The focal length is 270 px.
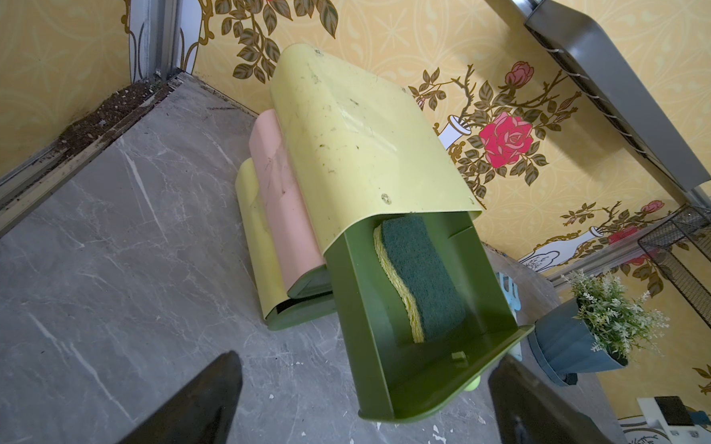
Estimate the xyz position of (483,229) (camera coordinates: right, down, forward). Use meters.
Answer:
(0.371, 0.021, 0.766)

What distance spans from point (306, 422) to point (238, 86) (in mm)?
537

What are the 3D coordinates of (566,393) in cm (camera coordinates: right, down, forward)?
(46.0, 35.0, 57.8)

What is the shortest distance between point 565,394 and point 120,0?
1.016 meters

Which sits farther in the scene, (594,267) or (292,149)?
(594,267)

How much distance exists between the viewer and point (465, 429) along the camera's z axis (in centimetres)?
39.7

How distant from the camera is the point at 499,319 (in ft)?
0.959

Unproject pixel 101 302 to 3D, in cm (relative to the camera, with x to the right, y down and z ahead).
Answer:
(-24.2, 7.2, 26.2)

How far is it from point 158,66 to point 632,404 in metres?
1.263

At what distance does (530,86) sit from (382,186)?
477mm

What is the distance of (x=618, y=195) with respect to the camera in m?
0.659

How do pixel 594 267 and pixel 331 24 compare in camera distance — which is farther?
pixel 594 267

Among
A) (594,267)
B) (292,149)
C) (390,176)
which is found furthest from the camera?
(594,267)

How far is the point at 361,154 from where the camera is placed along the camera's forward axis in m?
0.214

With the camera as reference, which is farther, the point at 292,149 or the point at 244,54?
the point at 244,54

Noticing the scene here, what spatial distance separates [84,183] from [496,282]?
1.559 feet

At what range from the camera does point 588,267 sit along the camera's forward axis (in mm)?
820

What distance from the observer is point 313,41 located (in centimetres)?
46.5

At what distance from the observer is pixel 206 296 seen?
0.312m

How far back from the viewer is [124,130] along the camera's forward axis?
371 mm

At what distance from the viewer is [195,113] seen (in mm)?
453

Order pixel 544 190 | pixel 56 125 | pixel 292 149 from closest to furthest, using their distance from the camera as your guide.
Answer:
1. pixel 292 149
2. pixel 56 125
3. pixel 544 190

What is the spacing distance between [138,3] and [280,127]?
34.2 centimetres
